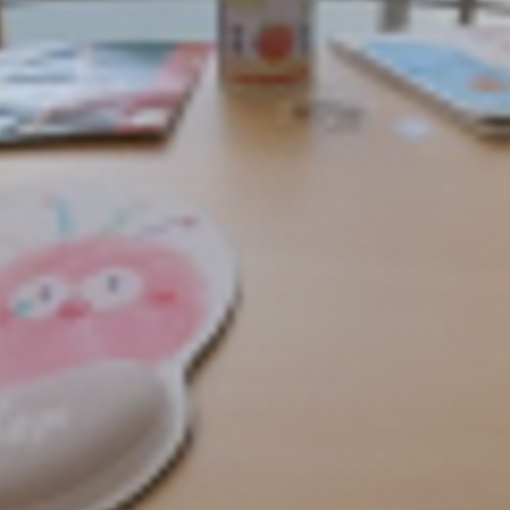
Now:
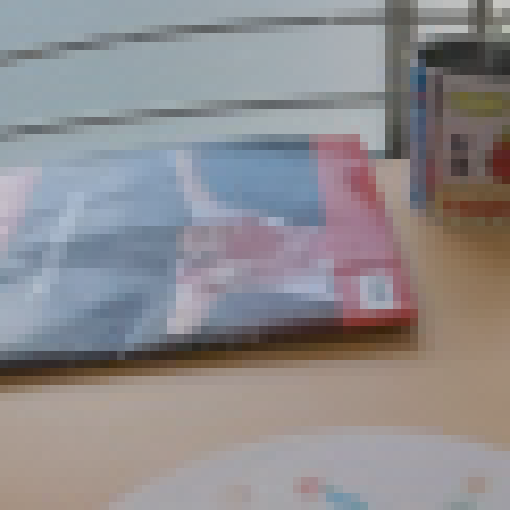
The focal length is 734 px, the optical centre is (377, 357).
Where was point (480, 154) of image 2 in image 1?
[249, 38]
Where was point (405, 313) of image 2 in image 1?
[162, 130]
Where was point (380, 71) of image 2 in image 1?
hidden
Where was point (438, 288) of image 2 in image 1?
[198, 123]
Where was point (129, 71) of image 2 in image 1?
[147, 20]
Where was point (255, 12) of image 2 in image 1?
out of view
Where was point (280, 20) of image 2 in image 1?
out of view
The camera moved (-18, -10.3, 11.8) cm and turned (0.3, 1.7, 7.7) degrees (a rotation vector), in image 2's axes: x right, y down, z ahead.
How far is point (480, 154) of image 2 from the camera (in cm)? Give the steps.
Match in image 1: (249, 38)
Lens distortion: too large to triangulate
Depth by eye ≈ 34.7 cm
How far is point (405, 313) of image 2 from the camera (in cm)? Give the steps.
Match in image 1: (162, 130)
Lens distortion: too large to triangulate
Depth by eye ≈ 31.2 cm
